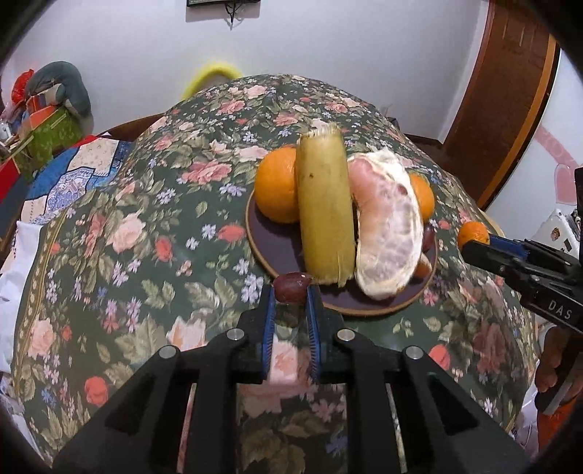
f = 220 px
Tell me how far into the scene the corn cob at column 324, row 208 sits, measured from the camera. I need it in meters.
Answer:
Approx. 0.143 meters.
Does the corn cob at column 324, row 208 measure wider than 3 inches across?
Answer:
Nope.
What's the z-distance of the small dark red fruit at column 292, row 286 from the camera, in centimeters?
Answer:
Approx. 12.2 centimeters.
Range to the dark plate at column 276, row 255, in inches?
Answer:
Approx. 7.0 inches.
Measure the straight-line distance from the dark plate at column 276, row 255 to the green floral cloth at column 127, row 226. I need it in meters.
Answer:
Approx. 0.148 meters.
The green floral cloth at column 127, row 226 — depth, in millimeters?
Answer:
Approx. 173 millimeters.
